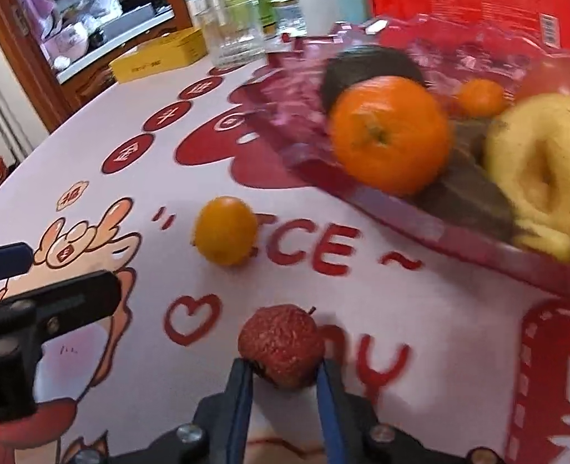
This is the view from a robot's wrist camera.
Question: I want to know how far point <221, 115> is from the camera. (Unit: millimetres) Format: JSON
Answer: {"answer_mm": 304}

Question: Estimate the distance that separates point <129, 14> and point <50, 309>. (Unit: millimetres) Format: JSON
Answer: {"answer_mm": 1756}

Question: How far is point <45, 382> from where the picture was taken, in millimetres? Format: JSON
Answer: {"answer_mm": 144}

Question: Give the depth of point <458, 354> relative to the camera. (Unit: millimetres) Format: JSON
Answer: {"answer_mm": 117}

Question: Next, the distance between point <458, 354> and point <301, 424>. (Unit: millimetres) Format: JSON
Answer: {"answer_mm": 69}

